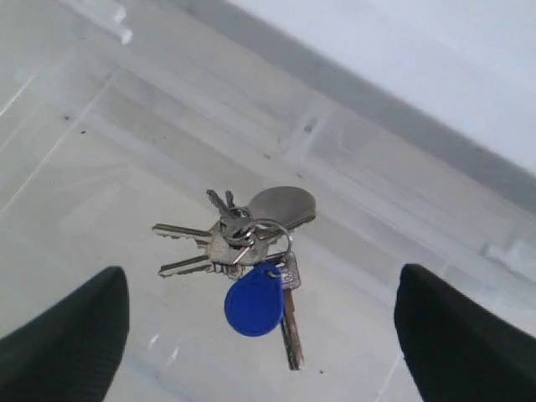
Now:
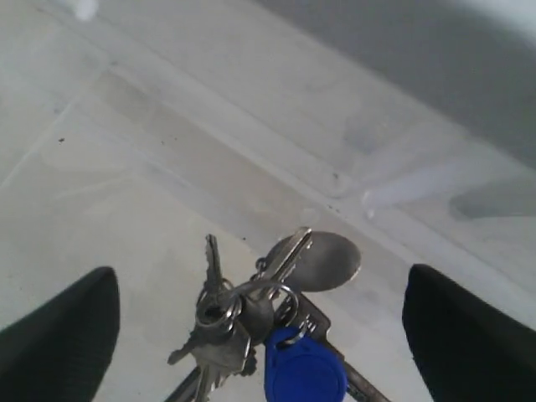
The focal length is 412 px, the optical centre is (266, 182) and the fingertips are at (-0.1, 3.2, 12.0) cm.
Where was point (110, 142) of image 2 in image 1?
[112, 143]
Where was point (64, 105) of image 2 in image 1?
[76, 114]
